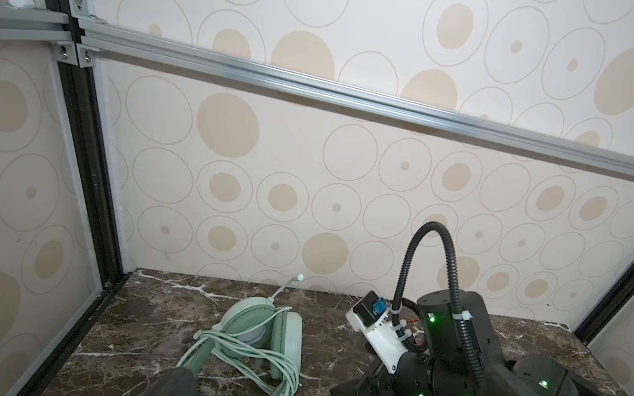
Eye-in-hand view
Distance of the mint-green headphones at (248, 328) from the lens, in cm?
The mint-green headphones at (248, 328) sits about 46.7 cm away.
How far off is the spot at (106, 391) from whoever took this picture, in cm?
Roughly 42.7 cm.
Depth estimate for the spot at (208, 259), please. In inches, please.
Roughly 25.6 in from the viewpoint.
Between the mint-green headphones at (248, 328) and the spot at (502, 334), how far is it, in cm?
I'd say 61.3 cm.
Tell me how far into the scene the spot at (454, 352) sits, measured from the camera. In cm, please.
Around 29.9 cm.
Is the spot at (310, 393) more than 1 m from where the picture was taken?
No
